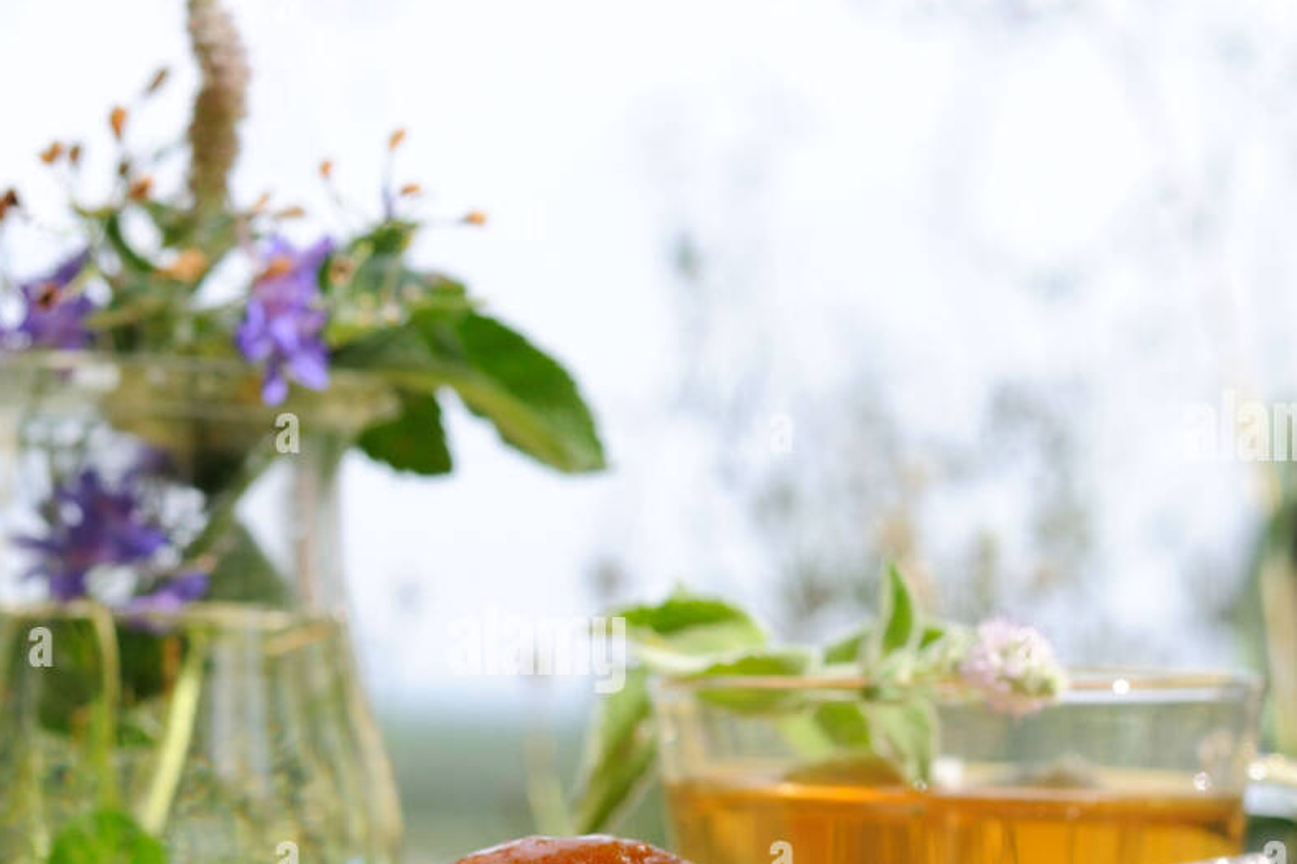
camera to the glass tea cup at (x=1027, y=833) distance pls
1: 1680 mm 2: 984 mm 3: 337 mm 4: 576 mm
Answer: 4
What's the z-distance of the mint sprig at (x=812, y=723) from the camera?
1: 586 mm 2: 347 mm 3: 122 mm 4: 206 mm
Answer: 1
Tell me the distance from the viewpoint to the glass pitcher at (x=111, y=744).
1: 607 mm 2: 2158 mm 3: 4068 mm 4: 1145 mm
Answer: 1
